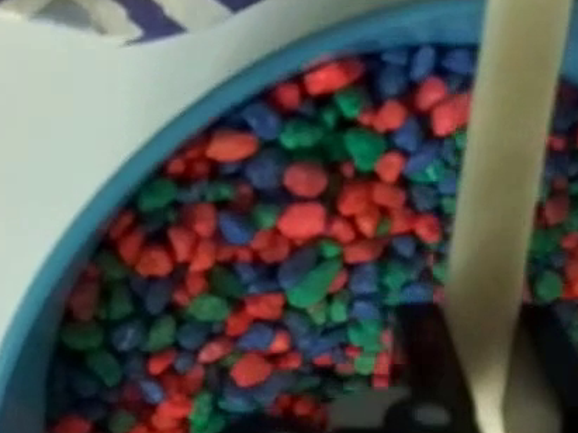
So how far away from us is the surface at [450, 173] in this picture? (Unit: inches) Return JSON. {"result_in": 8}
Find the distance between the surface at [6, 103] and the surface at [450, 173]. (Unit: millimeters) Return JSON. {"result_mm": 90}
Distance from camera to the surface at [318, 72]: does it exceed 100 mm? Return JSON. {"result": true}
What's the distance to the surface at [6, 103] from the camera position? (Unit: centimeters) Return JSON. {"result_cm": 21}
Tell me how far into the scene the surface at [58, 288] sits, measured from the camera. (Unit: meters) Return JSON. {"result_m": 0.16}
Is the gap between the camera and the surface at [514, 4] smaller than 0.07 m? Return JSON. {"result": false}
